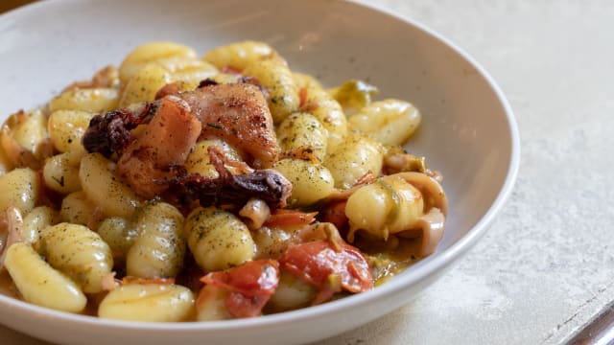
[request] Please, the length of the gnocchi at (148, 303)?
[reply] ~3 cm
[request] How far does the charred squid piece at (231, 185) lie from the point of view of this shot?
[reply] ~42 cm
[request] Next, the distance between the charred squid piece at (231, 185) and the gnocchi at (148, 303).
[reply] ~5 cm
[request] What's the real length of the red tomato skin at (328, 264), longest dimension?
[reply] ~3 cm
